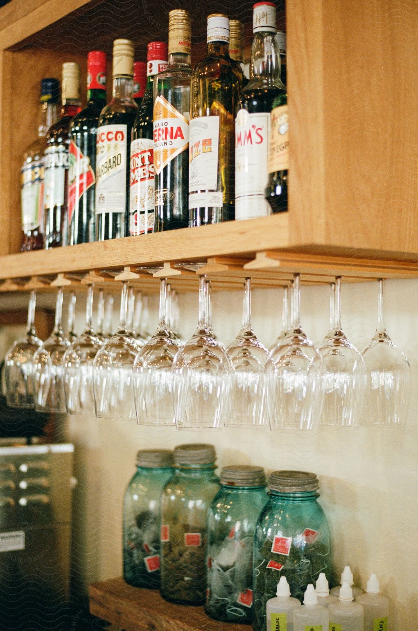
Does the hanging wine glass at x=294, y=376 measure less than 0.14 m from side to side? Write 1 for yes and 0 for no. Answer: 1
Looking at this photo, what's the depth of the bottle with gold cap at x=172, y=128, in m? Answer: Roughly 1.44 m.
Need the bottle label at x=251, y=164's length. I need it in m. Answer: It measures roughly 0.13 m.
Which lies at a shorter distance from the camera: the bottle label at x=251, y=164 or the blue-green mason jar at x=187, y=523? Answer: It looks like the bottle label is nearer.
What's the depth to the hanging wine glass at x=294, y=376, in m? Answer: Estimated at 1.35 m.
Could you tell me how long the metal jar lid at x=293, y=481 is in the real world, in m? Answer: Around 0.07 m long.
